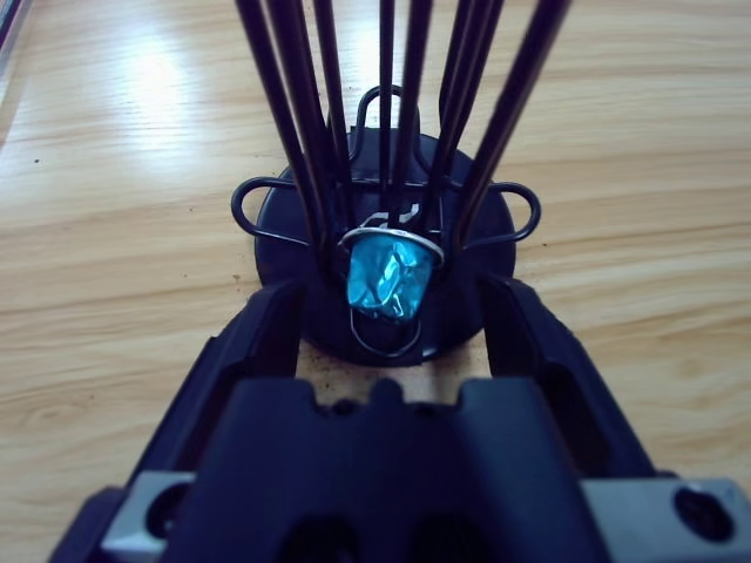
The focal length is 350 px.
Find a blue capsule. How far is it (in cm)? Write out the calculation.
Pixel: (387, 280)
Edge pixels: (367, 314), (400, 230)
Span in the image = sqrt((400 - 367)**2 + (314 - 230)**2) = 90 px
Real span ~ 2.9 cm
Distance from the camera = focal length * real span / span in the image = 350 * 2.9 / 90 = 11.3 cm
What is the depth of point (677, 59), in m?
0.20
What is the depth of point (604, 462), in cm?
6.3
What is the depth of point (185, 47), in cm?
18.4
